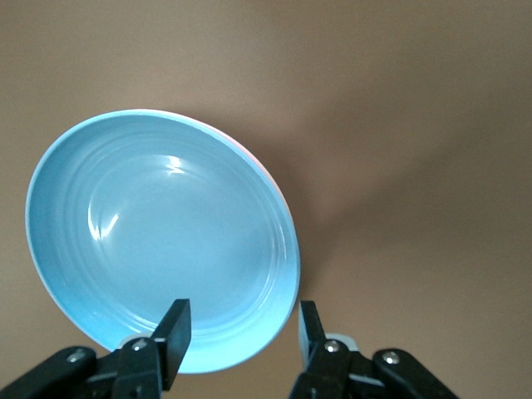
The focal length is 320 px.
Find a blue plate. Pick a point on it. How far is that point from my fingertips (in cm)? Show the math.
Where the fingertips would meet: at (246, 317), depth ≈ 16.4 cm
Blue plate: at (152, 211), depth ≈ 24.9 cm
Forward = object depth - fingertip depth = 24.9 - 16.4 = 8.5 cm
Right of the fingertips ≈ -7.9 cm
Down from the fingertips ≈ -5.1 cm
Straight-line distance = sqrt(forward^2 + right^2 + down^2) = sqrt(8.5^2 + (-7.9)^2 + (-5.1)^2) = 12.7 cm
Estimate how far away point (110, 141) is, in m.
0.227
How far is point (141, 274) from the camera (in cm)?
26.5
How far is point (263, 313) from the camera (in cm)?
24.6
